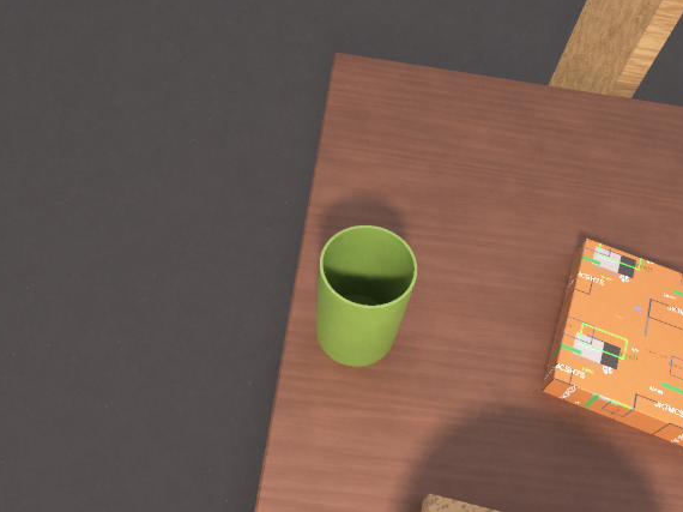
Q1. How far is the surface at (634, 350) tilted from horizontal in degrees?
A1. 0

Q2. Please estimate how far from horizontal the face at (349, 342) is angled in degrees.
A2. 89

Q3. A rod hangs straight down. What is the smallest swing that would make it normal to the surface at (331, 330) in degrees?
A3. 89

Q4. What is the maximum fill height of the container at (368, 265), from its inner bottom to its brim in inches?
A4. 3.5

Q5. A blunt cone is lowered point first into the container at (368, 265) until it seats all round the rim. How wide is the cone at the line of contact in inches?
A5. 2.4

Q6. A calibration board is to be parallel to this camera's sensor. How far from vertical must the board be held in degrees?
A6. 56

